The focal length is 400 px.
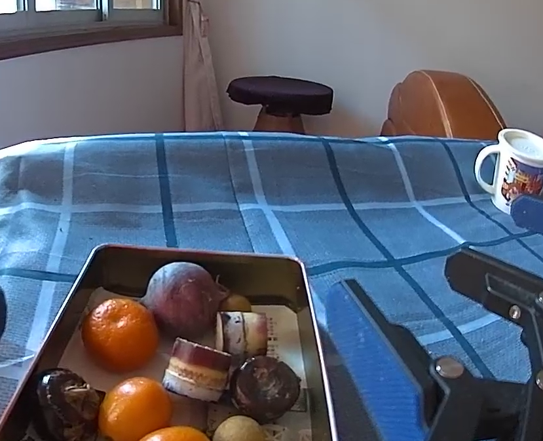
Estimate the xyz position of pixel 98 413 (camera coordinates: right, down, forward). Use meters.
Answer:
(-0.081, 0.103, 0.175)

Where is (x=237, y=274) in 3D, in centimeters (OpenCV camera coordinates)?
(-2.4, 3.9, 28.9)

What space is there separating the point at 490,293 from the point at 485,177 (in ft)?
1.566

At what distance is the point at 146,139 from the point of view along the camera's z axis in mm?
441

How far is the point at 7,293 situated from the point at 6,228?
0.107 meters

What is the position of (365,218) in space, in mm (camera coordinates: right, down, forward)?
(109, 0, 451)

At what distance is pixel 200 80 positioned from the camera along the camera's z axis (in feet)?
7.625

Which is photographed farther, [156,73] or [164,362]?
[156,73]

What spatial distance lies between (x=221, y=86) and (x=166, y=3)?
2.312ft

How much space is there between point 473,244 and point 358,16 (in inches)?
88.21

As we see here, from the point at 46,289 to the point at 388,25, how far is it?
249.2cm

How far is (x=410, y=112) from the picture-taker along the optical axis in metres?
1.733

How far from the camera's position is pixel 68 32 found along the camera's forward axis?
4.260ft

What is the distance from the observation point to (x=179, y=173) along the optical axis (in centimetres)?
42.5

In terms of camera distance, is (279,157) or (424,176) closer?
(279,157)

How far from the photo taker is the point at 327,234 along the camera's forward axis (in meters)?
0.404

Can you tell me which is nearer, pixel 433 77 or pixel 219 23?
pixel 433 77

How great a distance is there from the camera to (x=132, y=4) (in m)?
1.859

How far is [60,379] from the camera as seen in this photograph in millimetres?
167

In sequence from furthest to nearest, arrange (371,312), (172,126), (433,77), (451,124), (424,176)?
(172,126) → (433,77) → (451,124) → (424,176) → (371,312)

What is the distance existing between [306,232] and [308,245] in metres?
0.022

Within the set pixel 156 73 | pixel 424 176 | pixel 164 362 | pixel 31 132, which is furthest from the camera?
pixel 156 73

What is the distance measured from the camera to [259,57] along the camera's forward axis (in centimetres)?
246.6
